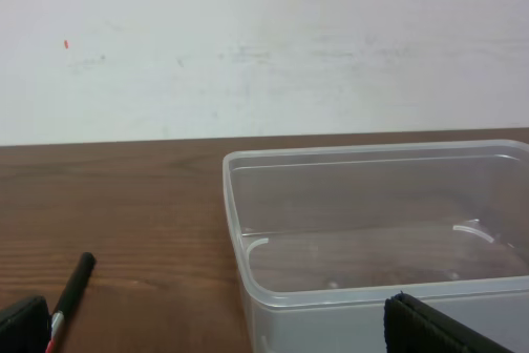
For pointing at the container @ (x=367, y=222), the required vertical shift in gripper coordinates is down.
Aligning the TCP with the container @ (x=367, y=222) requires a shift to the right.
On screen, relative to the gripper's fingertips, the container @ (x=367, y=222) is higher.
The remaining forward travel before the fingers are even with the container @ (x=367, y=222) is 0.262m.
